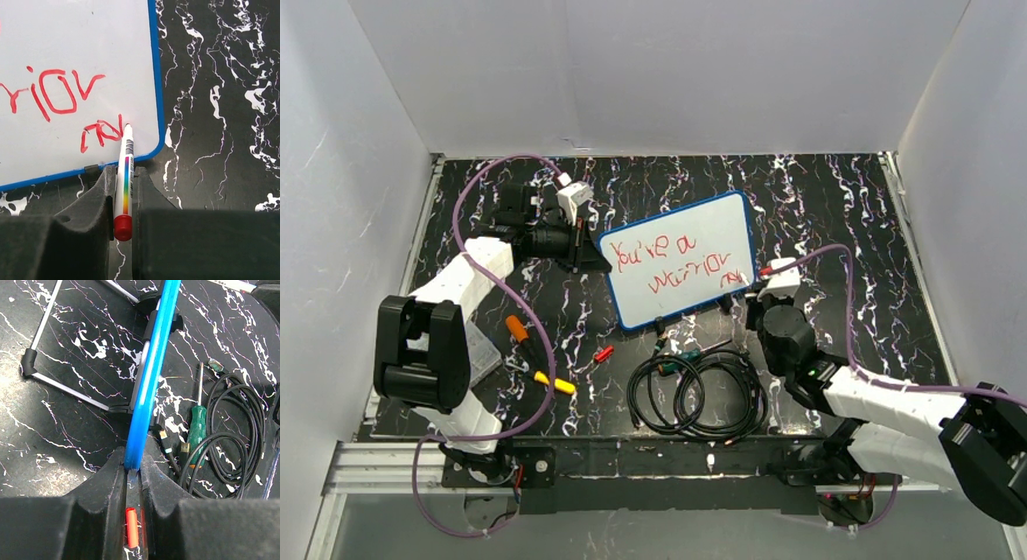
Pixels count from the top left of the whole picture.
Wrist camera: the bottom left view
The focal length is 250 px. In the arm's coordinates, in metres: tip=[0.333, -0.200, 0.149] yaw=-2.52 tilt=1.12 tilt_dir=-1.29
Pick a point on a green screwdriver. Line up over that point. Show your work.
Green screwdriver: at (195, 423)
Spot straight below the gripper: (59, 453)
Error right in the image ≈ 0.183 m
Error up in the image ≈ 0.043 m
Image right, in the arm's axes = (cos(yaw), sin(yaw)) = (cos(-2.52), sin(-2.52)) = (-0.813, -0.582)
Image up, in the arm's axes = (-sin(yaw), cos(yaw)) = (0.582, -0.813)
Move = error right × image right + error up × image up = 0.183 × (-0.813, -0.582) + 0.043 × (0.582, -0.813) = (-0.124, -0.141) m
New position = tip + move = (0.333, -0.200) + (-0.124, -0.141) = (0.209, -0.341) m
Distance to move = √((-0.124)² + (-0.141)²) = 0.188 m
Lined up before the move (within 0.02 m)? 0.188 ≥ 0.02, so no
